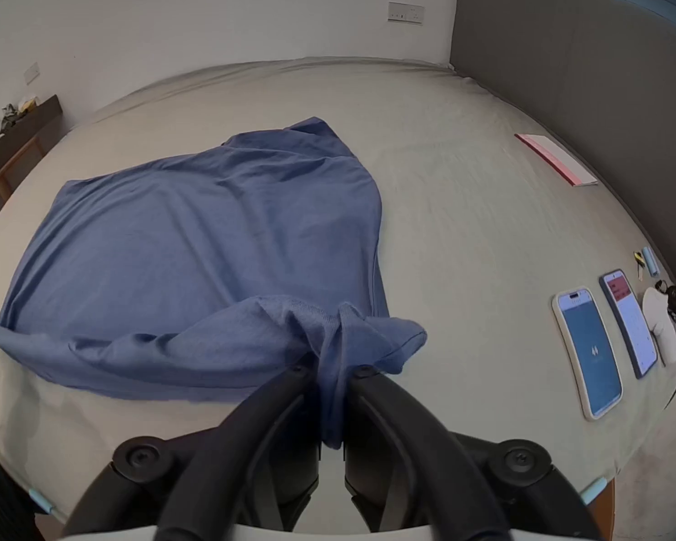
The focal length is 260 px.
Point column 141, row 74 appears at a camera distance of 0.775 m.
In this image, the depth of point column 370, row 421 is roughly 0.071 m.
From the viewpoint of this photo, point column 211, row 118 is 0.497 m away.
